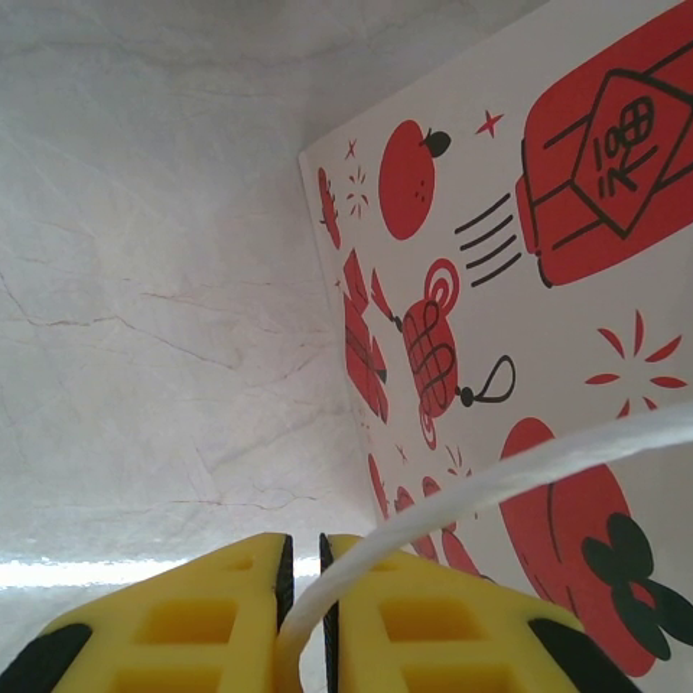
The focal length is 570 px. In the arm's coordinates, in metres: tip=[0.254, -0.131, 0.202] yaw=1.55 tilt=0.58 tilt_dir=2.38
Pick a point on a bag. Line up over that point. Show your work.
Bag: at (599, 289)
Going straight down, the gripper lands at: (140, 412)
Offset right in the image ≈ 0.065 m
Offset up in the image ≈ 0.045 m
Image right, in the arm's axes = (cos(yaw), sin(yaw)) = (cos(1.55), sin(1.55)) = (0.021, 1.000)
Image up, in the arm's axes = (-sin(yaw), cos(yaw)) = (-1.000, 0.021)
Move = offset right × image right + offset up × image up = 0.065 × (0.021, 1.000) + 0.045 × (-1.000, 0.021) = (-0.044, 0.066) m
Target = tip + move = (0.254, -0.131) + (-0.044, 0.066) = (0.210, -0.065) m
Length of the move = √((-0.044)² + 0.066²) = 0.079 m
Lined up already (within 0.02 m)? 0.079 ≥ 0.02, so no
